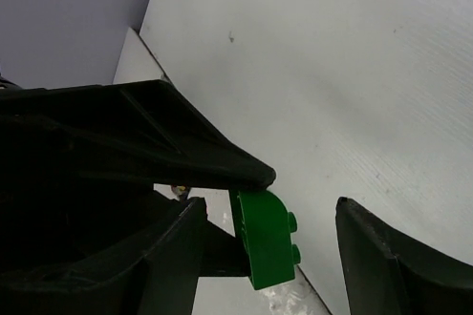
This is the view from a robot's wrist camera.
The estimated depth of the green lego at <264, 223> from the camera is 158 mm.
